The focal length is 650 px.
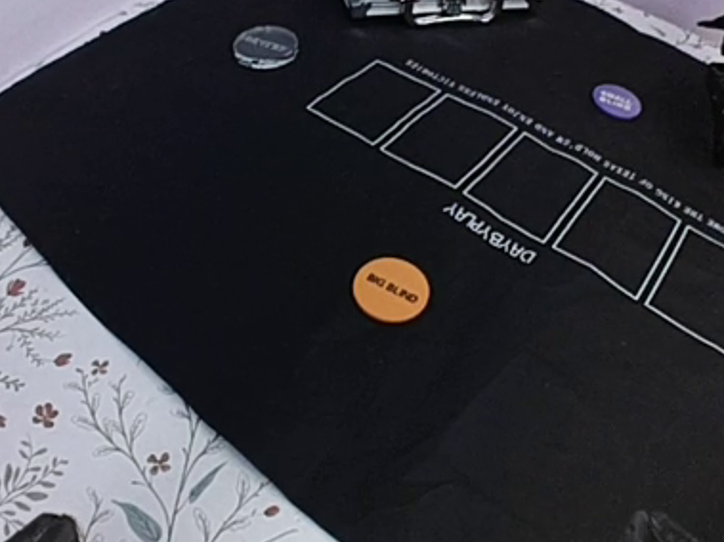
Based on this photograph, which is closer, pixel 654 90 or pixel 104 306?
pixel 104 306

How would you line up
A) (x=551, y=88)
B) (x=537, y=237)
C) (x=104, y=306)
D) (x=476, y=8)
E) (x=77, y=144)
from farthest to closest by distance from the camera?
(x=476, y=8)
(x=551, y=88)
(x=77, y=144)
(x=537, y=237)
(x=104, y=306)

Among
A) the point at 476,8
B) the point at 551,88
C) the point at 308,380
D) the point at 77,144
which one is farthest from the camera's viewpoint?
the point at 476,8

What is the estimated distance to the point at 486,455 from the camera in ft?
1.14

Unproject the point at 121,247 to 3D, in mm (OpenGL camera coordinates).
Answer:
(-166, 15, -427)

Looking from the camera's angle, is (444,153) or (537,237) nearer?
(537,237)

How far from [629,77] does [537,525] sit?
1.452 feet

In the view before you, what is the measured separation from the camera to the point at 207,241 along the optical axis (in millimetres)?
434

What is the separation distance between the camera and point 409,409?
0.36 m

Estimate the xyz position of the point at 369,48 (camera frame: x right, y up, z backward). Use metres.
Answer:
(0.008, 0.207, -0.581)

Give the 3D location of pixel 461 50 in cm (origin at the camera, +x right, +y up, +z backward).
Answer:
(9.5, 20.8, -58.6)

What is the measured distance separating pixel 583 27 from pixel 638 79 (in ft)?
0.32

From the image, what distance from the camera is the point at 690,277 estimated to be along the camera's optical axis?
428 millimetres

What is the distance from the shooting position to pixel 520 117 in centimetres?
52.7

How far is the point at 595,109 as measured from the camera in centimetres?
53.9

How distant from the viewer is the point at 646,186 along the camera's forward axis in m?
0.48

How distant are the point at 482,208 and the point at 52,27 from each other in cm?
45.1

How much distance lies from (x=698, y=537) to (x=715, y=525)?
0.045 ft

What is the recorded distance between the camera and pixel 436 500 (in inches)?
12.99

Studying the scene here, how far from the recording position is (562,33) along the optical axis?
616mm

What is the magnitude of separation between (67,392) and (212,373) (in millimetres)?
92

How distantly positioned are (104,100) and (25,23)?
0.13m
